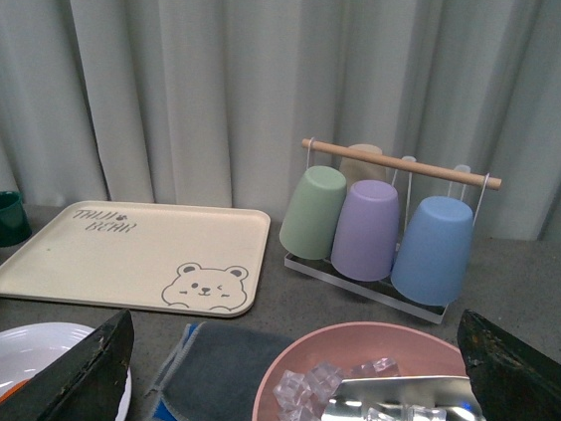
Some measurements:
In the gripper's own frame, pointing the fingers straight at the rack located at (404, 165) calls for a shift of 18 cm to the right and 11 cm down.
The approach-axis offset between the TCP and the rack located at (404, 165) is 39 cm.
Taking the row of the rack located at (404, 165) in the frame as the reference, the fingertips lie below it.
